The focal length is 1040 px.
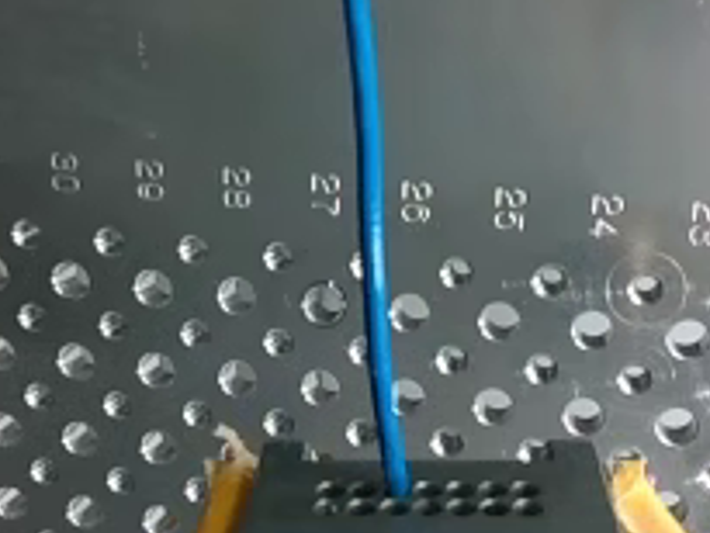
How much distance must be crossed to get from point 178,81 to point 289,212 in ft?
0.118

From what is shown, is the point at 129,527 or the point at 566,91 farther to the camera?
the point at 129,527

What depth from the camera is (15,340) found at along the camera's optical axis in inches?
10.00

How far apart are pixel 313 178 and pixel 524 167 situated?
4.5cm

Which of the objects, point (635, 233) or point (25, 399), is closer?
point (635, 233)

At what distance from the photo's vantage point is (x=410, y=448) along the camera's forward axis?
0.779ft

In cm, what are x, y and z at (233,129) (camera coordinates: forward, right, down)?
(22.9, -2.6, -2.9)

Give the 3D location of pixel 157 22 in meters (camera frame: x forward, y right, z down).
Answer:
(0.227, -0.041, -0.051)

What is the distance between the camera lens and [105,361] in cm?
25.0

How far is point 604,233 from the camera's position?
216 millimetres

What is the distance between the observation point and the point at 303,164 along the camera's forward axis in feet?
0.745

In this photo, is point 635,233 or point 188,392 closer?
point 635,233

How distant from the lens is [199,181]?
0.767 feet

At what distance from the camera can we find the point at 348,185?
22.6cm

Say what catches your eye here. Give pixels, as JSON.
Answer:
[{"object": "thin blue cable", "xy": [365, 219]}]

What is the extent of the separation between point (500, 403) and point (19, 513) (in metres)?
0.128

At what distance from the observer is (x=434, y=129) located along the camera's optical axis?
219 millimetres

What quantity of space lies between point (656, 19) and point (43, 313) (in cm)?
15.2
